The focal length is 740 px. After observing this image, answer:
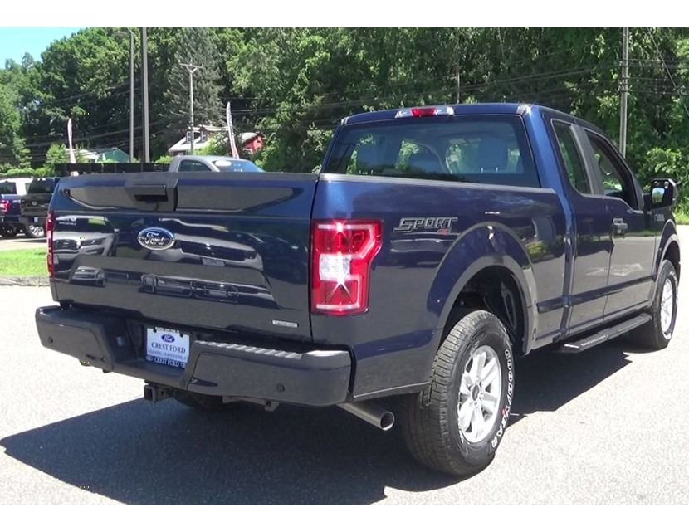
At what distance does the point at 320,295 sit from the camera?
3148mm

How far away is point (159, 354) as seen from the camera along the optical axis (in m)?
3.74

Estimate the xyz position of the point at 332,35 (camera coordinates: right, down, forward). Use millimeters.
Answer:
(-804, -14858, 49483)

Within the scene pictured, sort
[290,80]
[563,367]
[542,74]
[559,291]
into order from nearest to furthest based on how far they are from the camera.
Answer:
[559,291] → [563,367] → [542,74] → [290,80]

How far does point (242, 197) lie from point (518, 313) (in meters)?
1.93

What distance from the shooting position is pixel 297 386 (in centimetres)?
313

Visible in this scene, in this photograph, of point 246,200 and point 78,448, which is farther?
point 78,448

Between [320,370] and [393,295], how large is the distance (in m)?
0.50

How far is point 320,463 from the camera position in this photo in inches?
167

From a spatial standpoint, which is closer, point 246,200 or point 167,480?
point 246,200

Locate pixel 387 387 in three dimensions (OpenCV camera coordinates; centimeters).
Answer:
(20, 59, 338)

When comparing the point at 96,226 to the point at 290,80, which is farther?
the point at 290,80

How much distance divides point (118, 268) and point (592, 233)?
3172 mm

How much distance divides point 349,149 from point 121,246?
2164 mm

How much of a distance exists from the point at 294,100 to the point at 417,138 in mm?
48367

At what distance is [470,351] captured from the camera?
3.83 meters

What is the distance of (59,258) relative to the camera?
4.20m

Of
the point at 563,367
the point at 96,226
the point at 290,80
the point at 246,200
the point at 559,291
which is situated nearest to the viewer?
the point at 246,200

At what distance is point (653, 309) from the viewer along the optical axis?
22.0 feet

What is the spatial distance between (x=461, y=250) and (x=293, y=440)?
1.74m

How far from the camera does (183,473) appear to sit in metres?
4.09

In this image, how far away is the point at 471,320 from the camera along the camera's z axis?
3.87 m

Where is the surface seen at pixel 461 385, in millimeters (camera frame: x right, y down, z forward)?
(599, 653, 3807)
